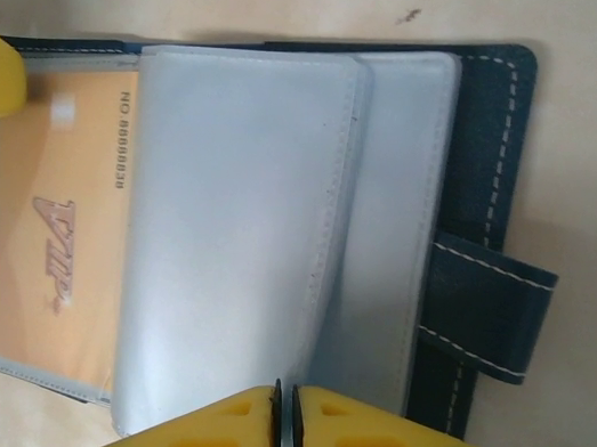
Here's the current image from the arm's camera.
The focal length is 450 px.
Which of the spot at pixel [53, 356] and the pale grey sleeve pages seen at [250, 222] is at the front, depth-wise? the pale grey sleeve pages seen at [250, 222]
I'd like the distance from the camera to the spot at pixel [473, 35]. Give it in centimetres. 9.4 cm
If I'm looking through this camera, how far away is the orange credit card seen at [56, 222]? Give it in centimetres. 12.3 cm
